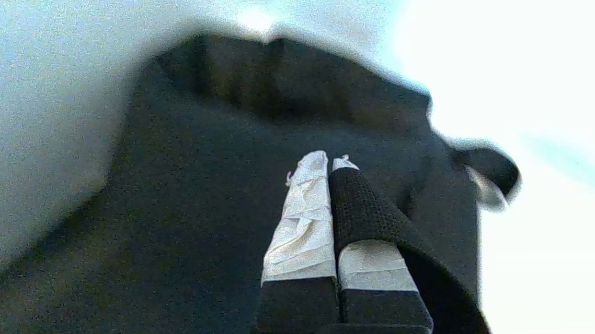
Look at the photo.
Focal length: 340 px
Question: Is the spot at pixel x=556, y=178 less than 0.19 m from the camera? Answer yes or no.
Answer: no

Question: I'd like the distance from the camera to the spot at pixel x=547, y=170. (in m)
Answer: 0.433 m

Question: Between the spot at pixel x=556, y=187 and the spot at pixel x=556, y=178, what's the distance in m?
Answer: 0.016 m

